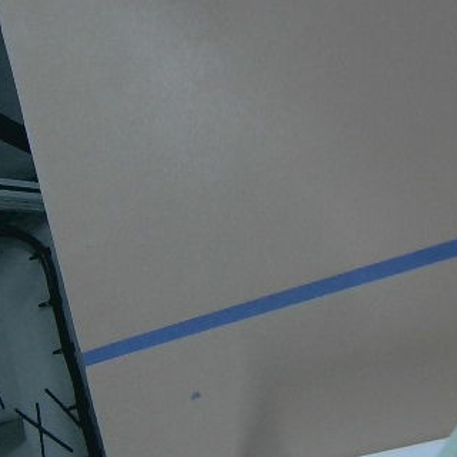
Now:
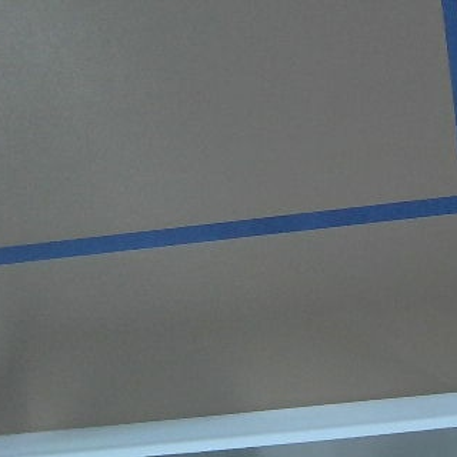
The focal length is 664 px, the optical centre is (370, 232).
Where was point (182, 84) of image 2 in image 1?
[364, 123]
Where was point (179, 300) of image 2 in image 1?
[402, 329]
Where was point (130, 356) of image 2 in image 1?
[367, 388]
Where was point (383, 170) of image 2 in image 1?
out of view
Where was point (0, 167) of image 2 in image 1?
[220, 234]
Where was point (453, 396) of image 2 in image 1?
out of view
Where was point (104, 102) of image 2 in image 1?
[298, 155]
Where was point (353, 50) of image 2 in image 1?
out of view
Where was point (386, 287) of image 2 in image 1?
out of view
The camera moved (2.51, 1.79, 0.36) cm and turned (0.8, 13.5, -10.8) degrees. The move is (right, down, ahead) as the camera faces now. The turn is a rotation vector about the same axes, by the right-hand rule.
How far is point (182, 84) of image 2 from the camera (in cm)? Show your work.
In image 1: (364, 123)
Lens distortion: small
Without the rotation = (364, 123) rotated by (-0.8, -13.5, 10.8) degrees = (226, 116)
Shift in x = 226 - 182 = 44 px
Pixels from centre = 226 - 370 = -144 px
Depth = (focal length * move right - pixels from centre * move ahead) / shift = (664 * 2.51 - (-144) * 0.36) / 44 = (1666.64 - (-51.84)) / 44 = 1718.48 / 44 = 39.1 cm
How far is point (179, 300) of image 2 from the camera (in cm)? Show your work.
In image 1: (402, 329)
Lens distortion: small
Without the rotation = (402, 329) rotated by (-0.8, -13.5, 10.8) degrees = (225, 330)
Shift in x = 225 - 179 = 46 px
Pixels from centre = 225 - 370 = -145 px
Depth = (focal length * move right - pixels from centre * move ahead) / shift = (664 * 2.51 - (-145) * 0.36) / 46 = (1666.64 - (-52.2)) / 46 = 1718.84 / 46 = 37.4 cm
